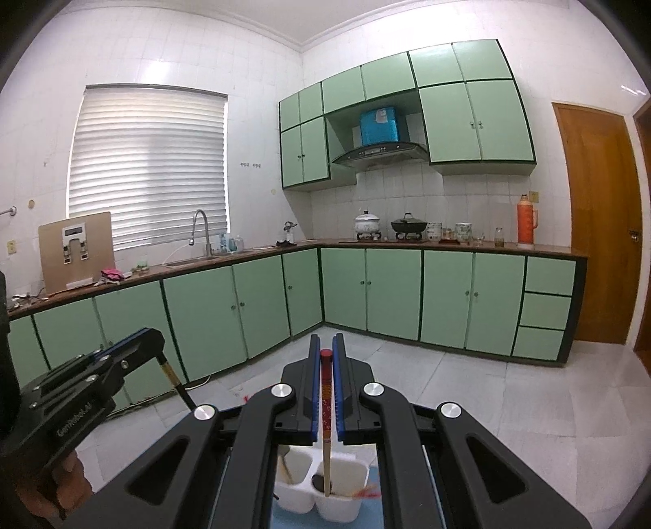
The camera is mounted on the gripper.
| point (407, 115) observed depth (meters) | 1.915 |
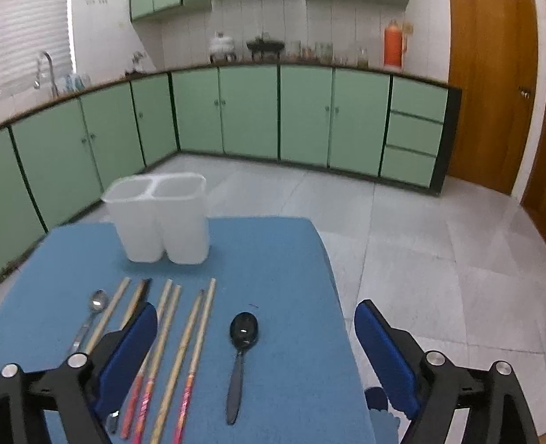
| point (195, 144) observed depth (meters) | 2.194 |
